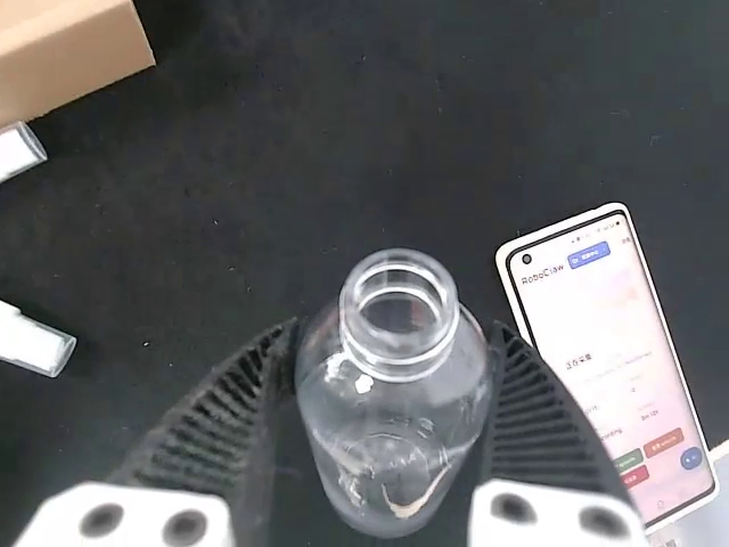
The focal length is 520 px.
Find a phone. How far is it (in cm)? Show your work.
Pixel: (575, 276)
Edges: (557, 224), (662, 525)
Span in the image = sqrt((662 - 557)**2 + (525 - 224)**2) = 319 px
Actual span ~ 16.1 cm
Depth = focal length * actual span / span in the image = 520 * 16.1 / 319 = 26.2 cm
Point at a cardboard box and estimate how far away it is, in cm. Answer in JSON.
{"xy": [64, 48], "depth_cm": 18.0}
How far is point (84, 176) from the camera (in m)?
0.218
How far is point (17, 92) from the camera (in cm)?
18.6
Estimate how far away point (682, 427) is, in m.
0.263
